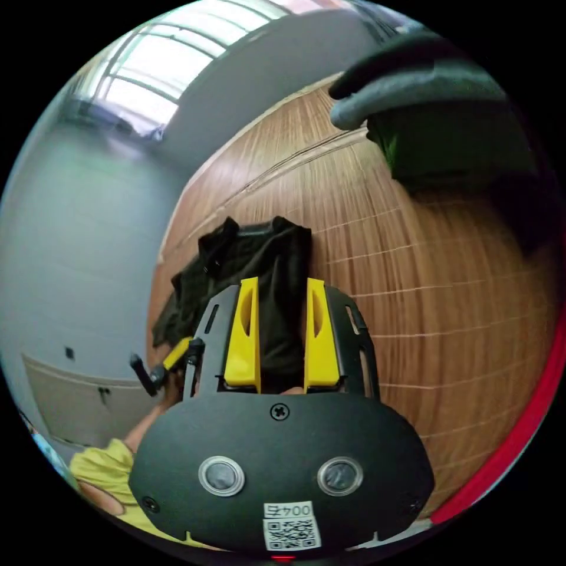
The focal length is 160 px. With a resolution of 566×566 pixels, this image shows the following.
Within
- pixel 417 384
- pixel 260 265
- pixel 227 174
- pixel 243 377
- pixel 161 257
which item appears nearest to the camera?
pixel 243 377

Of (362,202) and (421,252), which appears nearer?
(421,252)

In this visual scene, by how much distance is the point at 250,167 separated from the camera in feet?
1.590

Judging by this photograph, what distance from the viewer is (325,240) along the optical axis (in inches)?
10.39

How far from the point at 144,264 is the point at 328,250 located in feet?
5.329

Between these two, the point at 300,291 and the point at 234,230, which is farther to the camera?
the point at 234,230

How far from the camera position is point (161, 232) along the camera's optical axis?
1.340m

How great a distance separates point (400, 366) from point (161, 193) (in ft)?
7.229

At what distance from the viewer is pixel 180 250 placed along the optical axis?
68.7 cm

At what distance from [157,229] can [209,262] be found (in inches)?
57.93

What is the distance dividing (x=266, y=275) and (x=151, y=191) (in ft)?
6.348

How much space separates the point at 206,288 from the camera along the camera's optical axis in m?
0.438

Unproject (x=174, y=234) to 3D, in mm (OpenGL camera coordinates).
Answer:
(-691, 344, -855)

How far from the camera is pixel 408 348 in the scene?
15.9cm

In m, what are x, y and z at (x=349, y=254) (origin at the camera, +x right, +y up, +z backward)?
(0.097, 0.053, -0.234)

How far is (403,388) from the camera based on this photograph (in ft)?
0.487

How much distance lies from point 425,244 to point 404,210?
0.062 m

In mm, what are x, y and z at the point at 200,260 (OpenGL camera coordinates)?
(-270, 92, -481)

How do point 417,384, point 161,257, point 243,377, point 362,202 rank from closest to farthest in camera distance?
point 243,377, point 417,384, point 362,202, point 161,257

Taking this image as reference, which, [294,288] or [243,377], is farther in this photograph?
[294,288]

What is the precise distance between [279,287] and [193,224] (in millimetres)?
668

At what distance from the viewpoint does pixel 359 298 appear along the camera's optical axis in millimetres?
212

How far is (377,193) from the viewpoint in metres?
0.218
